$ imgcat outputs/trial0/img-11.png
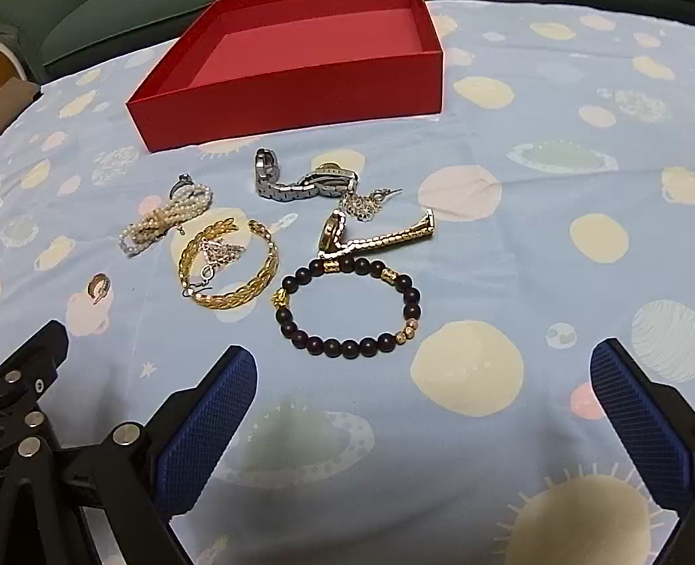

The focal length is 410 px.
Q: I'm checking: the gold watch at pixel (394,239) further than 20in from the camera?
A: No.
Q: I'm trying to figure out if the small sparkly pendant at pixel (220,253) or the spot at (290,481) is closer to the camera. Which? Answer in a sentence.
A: Checking the small sparkly pendant at pixel (220,253) against the spot at (290,481), the one with less depth is the spot at (290,481).
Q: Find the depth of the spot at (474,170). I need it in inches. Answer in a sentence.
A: From the viewpoint of this photo, the spot at (474,170) is 9.1in away.
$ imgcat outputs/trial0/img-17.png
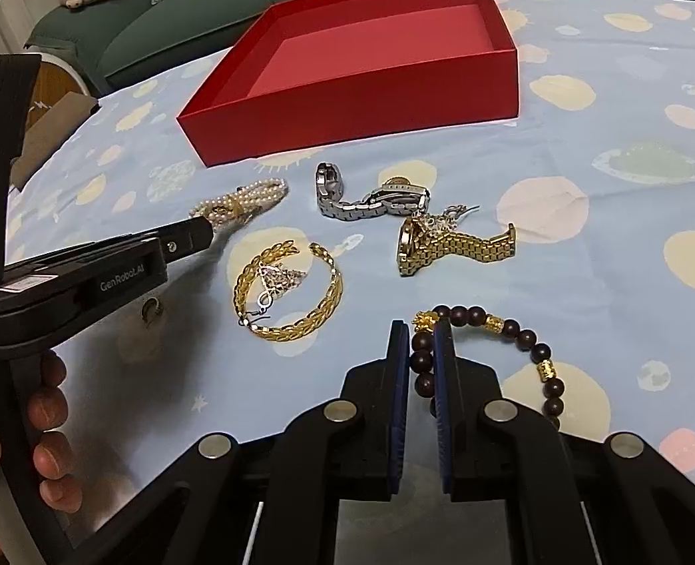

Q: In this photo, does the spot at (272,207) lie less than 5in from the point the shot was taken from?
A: No.
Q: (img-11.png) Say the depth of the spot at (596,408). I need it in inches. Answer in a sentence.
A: The distance between the camera and the spot at (596,408) comes out to 5.6in.
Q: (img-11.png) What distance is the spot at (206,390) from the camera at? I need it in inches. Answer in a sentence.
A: The image puts the spot at (206,390) at a depth of 3.7in.
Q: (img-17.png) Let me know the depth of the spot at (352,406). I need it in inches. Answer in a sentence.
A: The distance between the lens and the spot at (352,406) is 3.3in.
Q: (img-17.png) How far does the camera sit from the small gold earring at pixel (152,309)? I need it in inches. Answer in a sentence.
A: Relative to the camera, the small gold earring at pixel (152,309) sits at a depth of 9.3in.
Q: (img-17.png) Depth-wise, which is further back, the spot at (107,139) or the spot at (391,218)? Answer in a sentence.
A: Ranking the spot at (107,139) and the spot at (391,218) by depth, the farther comes out as the spot at (107,139).
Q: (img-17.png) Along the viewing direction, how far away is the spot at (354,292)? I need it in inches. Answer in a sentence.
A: In camera coordinates, the spot at (354,292) has a depth of 7.8in.
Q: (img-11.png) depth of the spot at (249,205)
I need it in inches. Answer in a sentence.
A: The estimated depth of the spot at (249,205) from the camera is 9.7in.
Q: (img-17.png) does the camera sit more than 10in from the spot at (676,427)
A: No.
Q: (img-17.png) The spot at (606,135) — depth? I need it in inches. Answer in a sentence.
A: Along the camera's viewing axis, the spot at (606,135) is 7.8in out.
